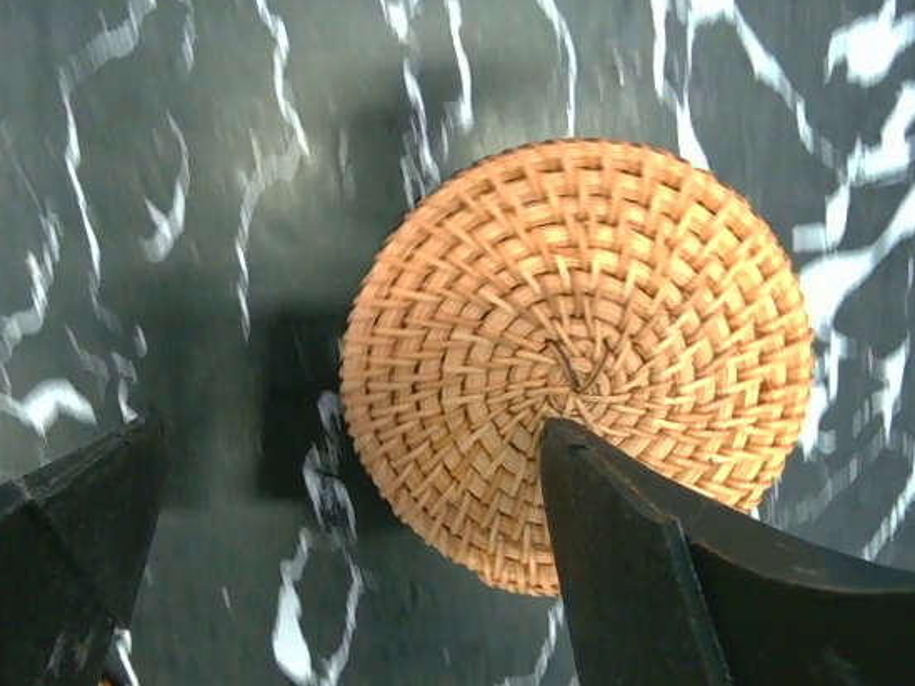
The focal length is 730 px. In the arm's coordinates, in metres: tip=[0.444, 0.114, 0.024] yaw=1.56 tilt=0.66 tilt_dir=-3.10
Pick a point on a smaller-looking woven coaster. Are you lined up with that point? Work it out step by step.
Smaller-looking woven coaster: at (579, 295)
Going straight down, the gripper lands at: (348, 434)
Offset right in the image: about 0.045 m
Offset up in the image: about 0.029 m
Image right, in the arm's axes = (cos(yaw), sin(yaw)) = (cos(1.56), sin(1.56)) = (0.011, 1.000)
Image up, in the arm's axes = (-sin(yaw), cos(yaw)) = (-1.000, 0.011)
Move = offset right * image right + offset up * image up = 0.045 * (0.011, 1.000) + 0.029 * (-1.000, 0.011) = (-0.029, 0.045) m
Target = tip + move = (0.444, 0.114) + (-0.029, 0.045) = (0.415, 0.159) m
Distance to move = sqrt((-0.029)^2 + 0.045^2) = 0.054 m
Lined up (within 0.02 m)? 0.054 >= 0.02, so no
